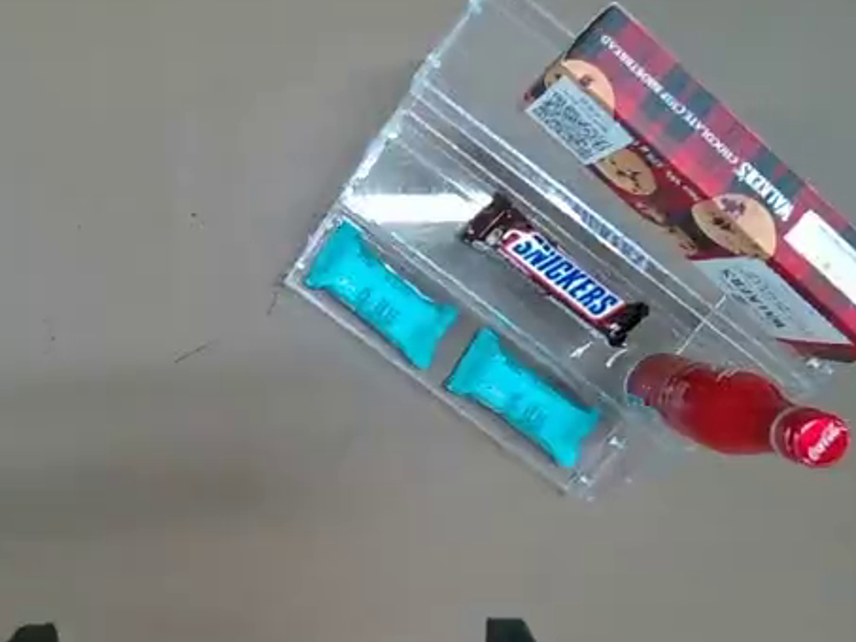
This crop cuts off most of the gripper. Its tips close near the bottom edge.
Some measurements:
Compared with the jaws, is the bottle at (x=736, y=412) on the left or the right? Right
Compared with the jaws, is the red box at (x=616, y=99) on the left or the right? Right
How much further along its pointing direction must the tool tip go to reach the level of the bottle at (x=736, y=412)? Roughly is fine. 26 cm
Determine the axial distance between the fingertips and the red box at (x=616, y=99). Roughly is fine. 23 cm
